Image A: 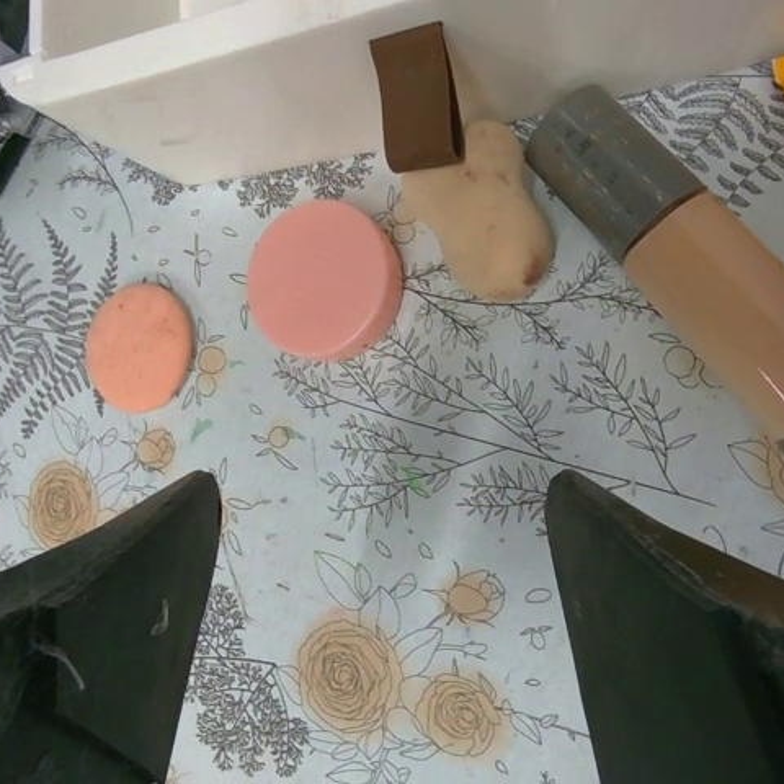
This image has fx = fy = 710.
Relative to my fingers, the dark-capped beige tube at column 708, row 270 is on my right.
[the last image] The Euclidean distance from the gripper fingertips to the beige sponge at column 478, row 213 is 9.4 cm.
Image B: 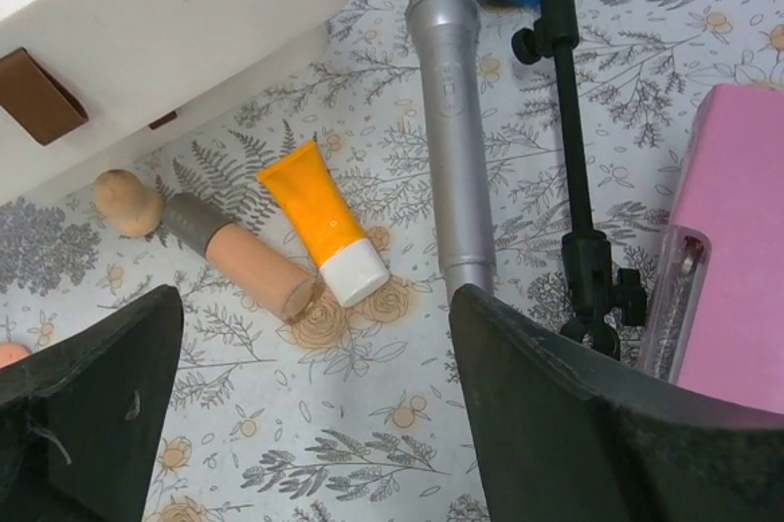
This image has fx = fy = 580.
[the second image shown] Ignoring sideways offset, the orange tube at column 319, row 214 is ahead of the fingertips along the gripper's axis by 15.4 cm.
